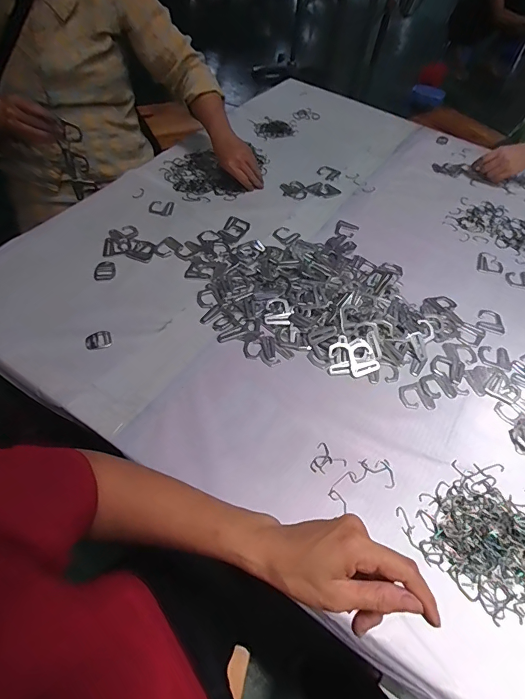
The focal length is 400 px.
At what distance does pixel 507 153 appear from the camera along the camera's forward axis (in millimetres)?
1015

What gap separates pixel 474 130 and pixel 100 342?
181.3 centimetres

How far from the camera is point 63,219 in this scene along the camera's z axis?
819 millimetres

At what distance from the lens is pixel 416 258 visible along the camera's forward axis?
2.770 feet

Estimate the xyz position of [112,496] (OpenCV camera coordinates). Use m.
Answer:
(-0.131, 0.129, 0.351)

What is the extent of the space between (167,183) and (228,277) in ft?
1.151

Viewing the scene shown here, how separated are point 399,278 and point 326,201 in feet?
0.964

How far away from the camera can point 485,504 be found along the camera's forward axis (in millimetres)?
538

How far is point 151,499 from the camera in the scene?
0.348 m

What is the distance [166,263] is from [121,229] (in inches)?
5.46

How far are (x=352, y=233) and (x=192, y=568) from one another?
705 mm

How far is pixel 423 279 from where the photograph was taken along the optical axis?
805 mm

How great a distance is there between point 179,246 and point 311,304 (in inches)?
11.64

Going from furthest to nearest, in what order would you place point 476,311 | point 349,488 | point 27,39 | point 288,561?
point 27,39 → point 476,311 → point 349,488 → point 288,561

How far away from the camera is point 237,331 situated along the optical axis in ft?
2.229

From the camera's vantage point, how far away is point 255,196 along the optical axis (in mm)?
939

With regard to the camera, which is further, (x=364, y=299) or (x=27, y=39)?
(x=27, y=39)

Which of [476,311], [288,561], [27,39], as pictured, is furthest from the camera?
[27,39]

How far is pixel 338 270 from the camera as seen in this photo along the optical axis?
779mm

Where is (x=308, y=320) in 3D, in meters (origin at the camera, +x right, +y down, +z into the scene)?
(0.080, -0.050, 0.689)

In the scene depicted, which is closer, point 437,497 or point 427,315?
point 437,497

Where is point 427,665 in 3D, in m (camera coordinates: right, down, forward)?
(0.180, 0.344, 0.436)

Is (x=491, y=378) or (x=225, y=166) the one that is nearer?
(x=491, y=378)
